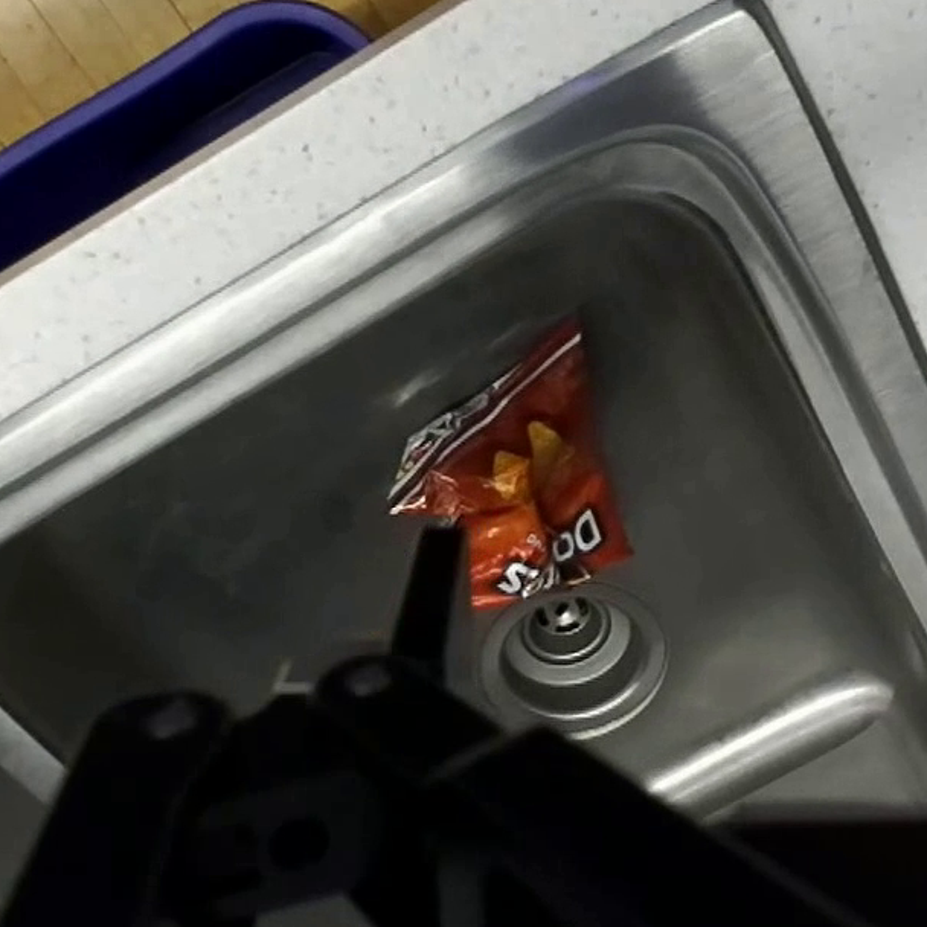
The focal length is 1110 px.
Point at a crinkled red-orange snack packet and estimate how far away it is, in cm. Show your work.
Position in the image: (499, 473)
Endpoints: (390, 494), (595, 448)
Apparent span = sqrt((595 - 390)^2 + (494 - 448)^2) = 210 px
Physical span: about 10.8 cm
Distance from the camera = focal length * physical span / apparent span = 1110 * 10.8 / 210 = 57.1 cm
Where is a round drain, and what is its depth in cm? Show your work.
Position in the image: (574, 648)
Endpoints: (485, 692), (657, 634)
Apparent span = sqrt((657 - 485)^2 + (692 - 634)^2) = 182 px
Physical span: about 11.3 cm
Distance from the camera = focal length * physical span / apparent span = 1110 * 11.3 / 182 = 68.9 cm
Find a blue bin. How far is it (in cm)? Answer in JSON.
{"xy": [58, 176], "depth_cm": 79.7}
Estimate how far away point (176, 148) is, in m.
0.874
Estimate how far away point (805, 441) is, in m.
0.494
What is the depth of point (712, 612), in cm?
66.3
